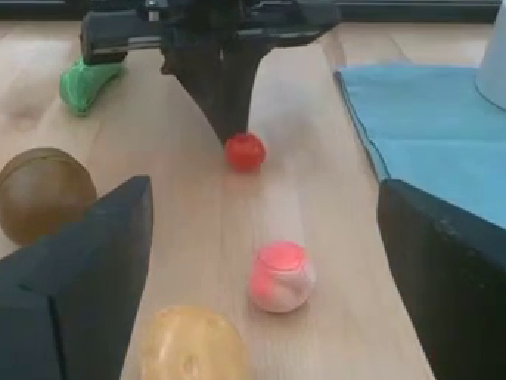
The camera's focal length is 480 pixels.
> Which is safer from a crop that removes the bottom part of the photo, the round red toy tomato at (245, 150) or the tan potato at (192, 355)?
the round red toy tomato
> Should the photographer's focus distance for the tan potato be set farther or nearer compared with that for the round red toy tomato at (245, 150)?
nearer
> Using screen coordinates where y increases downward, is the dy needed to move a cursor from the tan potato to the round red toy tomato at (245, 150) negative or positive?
negative
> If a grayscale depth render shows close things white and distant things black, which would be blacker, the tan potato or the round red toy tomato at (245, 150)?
the round red toy tomato
